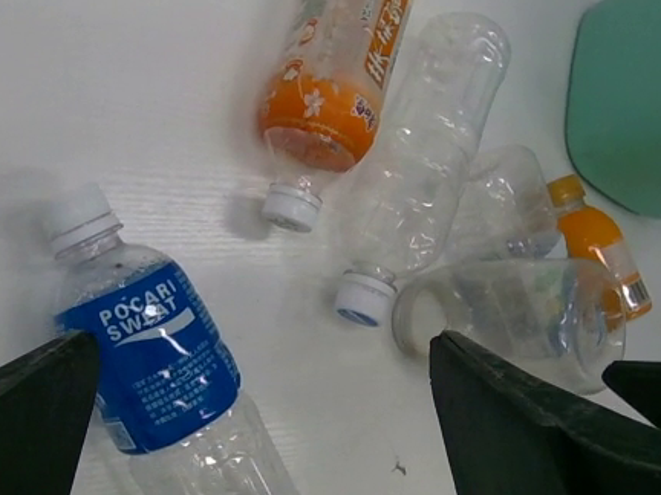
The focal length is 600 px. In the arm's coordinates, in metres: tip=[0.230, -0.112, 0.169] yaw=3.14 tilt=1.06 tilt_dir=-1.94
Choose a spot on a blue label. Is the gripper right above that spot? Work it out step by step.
Blue label: pixel (169, 373)
Where the gripper would land: (127, 327)
Offset right in the picture ≈ 0.017 m
Offset up in the picture ≈ -0.019 m
Picture right, in the arm's axes = (cos(yaw), sin(yaw)) = (cos(3.14), sin(3.14)) = (-1.000, 0.002)
Picture up, in the arm's axes = (-sin(yaw), cos(yaw)) = (-0.002, -1.000)
Move = offset right × picture right + offset up × picture up = 0.017 × (-1.000, 0.002) + (-0.019) × (-0.002, -1.000) = (-0.017, 0.019) m
Goal = tip + move = (0.230, -0.112) + (-0.017, 0.019) = (0.213, -0.093) m
Distance to move = √((-0.017)² + 0.019²) = 0.025 m
Lined up (within 0.02 m)? 0.025 ≥ 0.02, so no
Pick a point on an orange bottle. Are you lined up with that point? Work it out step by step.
Orange bottle: pixel (594, 239)
Where the gripper would land: (127, 327)
Offset right in the picture ≈ 0.360 m
Offset up in the picture ≈ 0.057 m
Picture right, in the arm's axes = (cos(yaw), sin(yaw)) = (cos(3.14), sin(3.14)) = (-1.000, 0.002)
Picture up, in the arm's axes = (-sin(yaw), cos(yaw)) = (-0.002, -1.000)
Move = offset right × picture right + offset up × picture up = 0.360 × (-1.000, 0.002) + 0.057 × (-0.002, -1.000) = (-0.360, -0.056) m
Goal = tip + move = (0.230, -0.112) + (-0.360, -0.056) = (-0.130, -0.168) m
Distance to move = √((-0.360)² + (-0.056)²) = 0.364 m
Lined up (within 0.02 m)? 0.364 ≥ 0.02, so no
